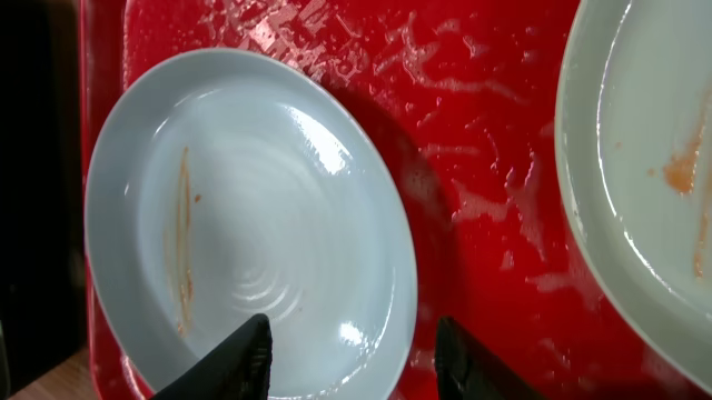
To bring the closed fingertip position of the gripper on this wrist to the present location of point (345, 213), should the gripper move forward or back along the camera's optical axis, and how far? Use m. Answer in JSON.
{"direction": "forward", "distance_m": 0.058}

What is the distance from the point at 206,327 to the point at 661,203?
203 millimetres

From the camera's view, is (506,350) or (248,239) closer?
(506,350)

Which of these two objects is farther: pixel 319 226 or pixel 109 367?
pixel 109 367

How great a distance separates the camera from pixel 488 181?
5.17 inches

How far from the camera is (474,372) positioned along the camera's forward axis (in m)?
0.066

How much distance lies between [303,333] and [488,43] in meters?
0.144

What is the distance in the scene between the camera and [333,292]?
160mm

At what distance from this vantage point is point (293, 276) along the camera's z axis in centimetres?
16.7

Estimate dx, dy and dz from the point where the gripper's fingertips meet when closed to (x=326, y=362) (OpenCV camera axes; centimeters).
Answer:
(-1.2, 4.1, 7.1)

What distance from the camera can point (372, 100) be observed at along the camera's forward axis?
145mm

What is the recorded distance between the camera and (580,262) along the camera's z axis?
0.403 feet

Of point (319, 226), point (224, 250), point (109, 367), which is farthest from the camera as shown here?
point (109, 367)

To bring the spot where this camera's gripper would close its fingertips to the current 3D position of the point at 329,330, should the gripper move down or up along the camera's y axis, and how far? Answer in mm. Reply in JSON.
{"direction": "down", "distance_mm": 25}

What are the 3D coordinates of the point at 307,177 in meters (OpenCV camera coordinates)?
(-0.020, -0.009, 0.158)

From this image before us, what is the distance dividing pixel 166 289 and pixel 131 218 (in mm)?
44

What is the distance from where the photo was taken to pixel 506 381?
6.1 centimetres

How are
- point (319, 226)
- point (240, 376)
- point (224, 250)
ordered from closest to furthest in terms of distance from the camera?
point (240, 376) → point (319, 226) → point (224, 250)

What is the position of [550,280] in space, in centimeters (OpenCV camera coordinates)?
(7.0, 2.9, 12.7)

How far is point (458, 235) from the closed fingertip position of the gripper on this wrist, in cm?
6.3

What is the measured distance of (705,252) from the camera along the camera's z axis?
0.347 feet

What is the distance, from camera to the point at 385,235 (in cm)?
14.2

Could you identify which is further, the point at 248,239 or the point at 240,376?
the point at 248,239

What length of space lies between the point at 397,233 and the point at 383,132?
1.62 inches

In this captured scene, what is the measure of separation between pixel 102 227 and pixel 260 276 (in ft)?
0.320

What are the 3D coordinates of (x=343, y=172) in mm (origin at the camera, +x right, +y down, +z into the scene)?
(-4, -11, 149)
